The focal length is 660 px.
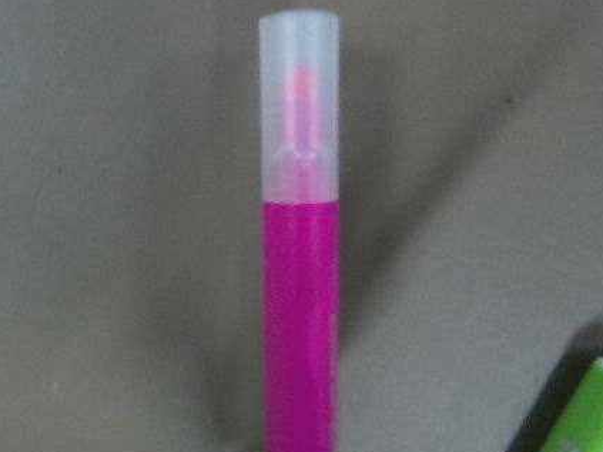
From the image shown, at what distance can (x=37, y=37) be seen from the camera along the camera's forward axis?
0.489 ft

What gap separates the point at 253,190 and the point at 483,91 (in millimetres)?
56

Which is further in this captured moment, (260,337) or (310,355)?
(260,337)

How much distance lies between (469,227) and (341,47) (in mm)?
51

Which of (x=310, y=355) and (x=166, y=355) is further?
(x=166, y=355)

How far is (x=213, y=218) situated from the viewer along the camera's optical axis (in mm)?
157

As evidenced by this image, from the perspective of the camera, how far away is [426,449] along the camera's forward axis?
0.550 ft

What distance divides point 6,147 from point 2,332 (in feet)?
0.15

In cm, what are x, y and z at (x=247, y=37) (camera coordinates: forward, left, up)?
(15.1, 1.2, 4.2)

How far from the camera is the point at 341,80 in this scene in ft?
0.50

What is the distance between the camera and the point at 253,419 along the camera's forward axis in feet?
0.54

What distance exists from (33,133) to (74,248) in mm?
29

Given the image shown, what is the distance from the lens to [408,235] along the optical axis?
15.9 centimetres

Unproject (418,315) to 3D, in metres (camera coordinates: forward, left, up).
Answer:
(0.162, -0.028, -0.022)

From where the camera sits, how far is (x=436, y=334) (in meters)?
0.16

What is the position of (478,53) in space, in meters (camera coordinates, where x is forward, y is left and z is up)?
(0.153, -0.039, 0.038)

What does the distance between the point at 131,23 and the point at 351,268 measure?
75 millimetres

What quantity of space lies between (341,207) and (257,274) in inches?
1.01

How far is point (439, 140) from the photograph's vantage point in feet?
0.51

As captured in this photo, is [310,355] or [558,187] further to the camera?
[558,187]

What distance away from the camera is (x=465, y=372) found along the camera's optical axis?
0.17 m
